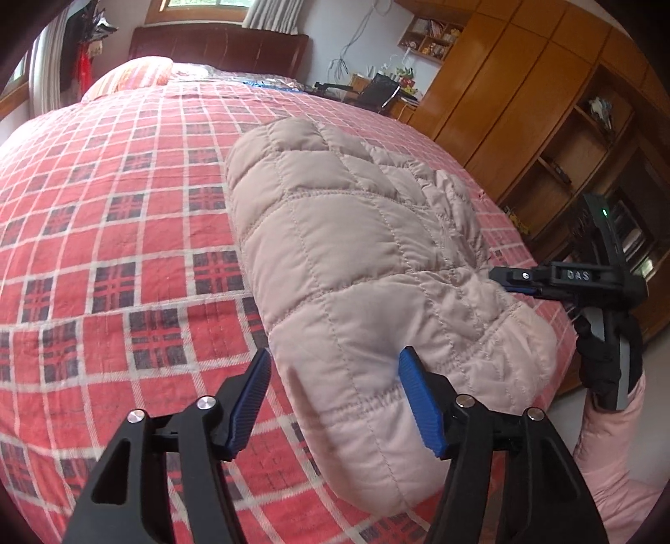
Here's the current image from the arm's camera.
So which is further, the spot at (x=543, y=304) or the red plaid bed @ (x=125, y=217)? The spot at (x=543, y=304).
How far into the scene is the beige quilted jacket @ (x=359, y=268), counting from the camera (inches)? Around 5.4 in.
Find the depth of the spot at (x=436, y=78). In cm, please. Around 139.9 cm.
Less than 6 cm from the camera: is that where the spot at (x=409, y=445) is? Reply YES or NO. NO.
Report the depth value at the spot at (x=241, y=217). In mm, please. Around 164 mm.
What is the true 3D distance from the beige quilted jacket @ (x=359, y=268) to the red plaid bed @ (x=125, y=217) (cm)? Around 21.8 cm.
